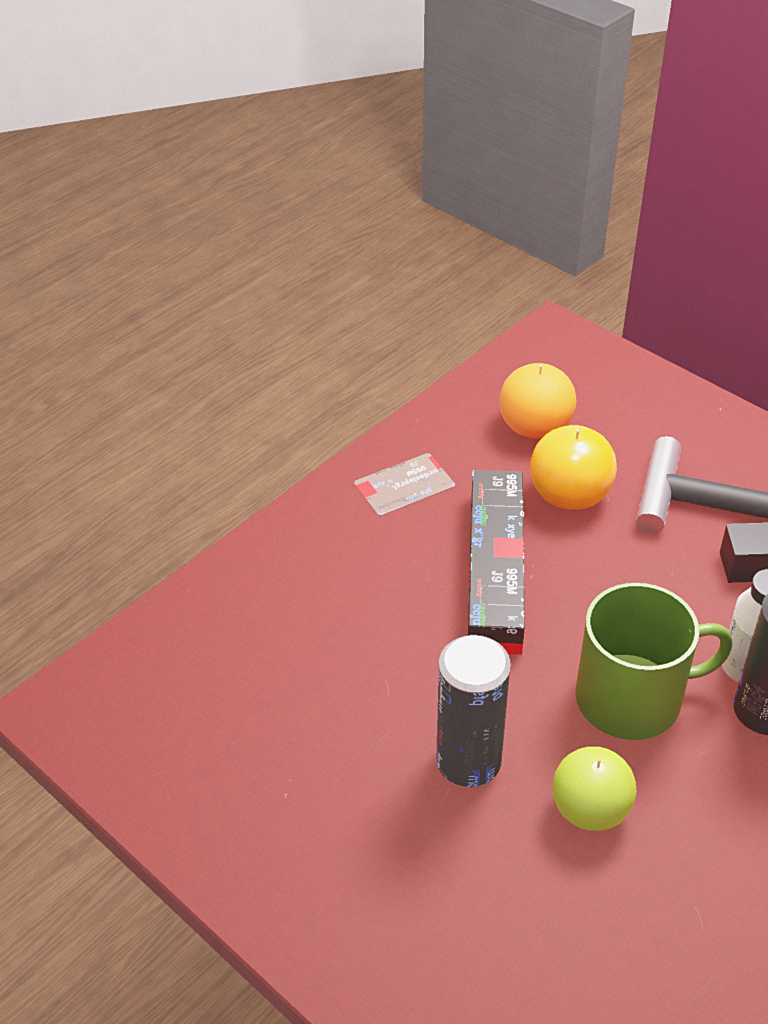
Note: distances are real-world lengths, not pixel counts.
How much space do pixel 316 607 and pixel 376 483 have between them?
16.7 cm

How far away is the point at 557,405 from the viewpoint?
1.309 metres

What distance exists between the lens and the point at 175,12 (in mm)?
3279

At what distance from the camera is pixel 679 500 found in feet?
4.201

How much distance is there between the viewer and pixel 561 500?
1.250 m

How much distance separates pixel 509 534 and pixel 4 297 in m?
1.970

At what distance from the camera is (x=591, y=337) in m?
1.470

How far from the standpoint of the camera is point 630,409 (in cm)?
138.5

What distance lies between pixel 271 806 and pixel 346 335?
5.961 ft

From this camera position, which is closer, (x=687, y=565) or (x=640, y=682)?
(x=640, y=682)

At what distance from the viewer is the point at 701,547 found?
1.248 meters

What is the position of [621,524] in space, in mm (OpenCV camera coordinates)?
(226, 12, 1270)

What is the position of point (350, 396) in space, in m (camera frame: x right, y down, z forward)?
(-0.066, -0.228, 2.638)

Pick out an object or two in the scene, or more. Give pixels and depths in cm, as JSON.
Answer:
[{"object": "can", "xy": [471, 710], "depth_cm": 99.0}, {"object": "hammer", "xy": [688, 490], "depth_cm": 127.1}]

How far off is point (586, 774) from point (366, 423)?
162.6cm

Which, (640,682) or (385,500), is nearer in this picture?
(640,682)

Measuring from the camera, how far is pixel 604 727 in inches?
43.27
